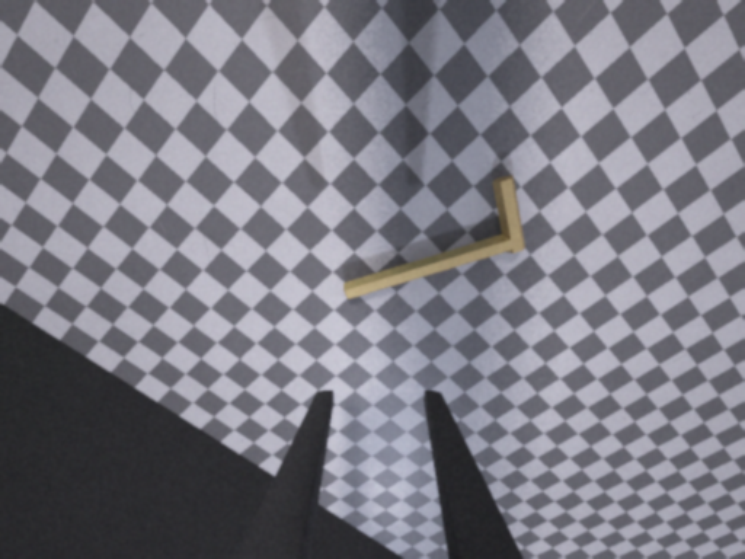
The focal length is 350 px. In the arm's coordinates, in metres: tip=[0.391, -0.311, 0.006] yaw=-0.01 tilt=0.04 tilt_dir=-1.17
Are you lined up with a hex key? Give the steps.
Hex key: at (454, 255)
Spot straight below the gripper: (376, 322)
Error right in the picture ≈ 0.034 m
Error up in the picture ≈ 0.036 m
Picture right, in the arm's axes = (cos(yaw), sin(yaw)) = (cos(-0.01), sin(-0.01)) = (1.000, -0.010)
Picture up, in the arm's axes = (-sin(yaw), cos(yaw)) = (0.010, 1.000)
Move = error right × picture right + error up × picture up = 0.034 × (1.000, -0.010) + 0.036 × (0.010, 1.000) = (0.034, 0.036) m
New position = tip + move = (0.391, -0.311) + (0.034, 0.036) = (0.425, -0.275) m
Length of the move = √(0.034² + 0.036²) = 0.050 m
Lined up (within 0.02 m)? 0.050 ≥ 0.02, so no
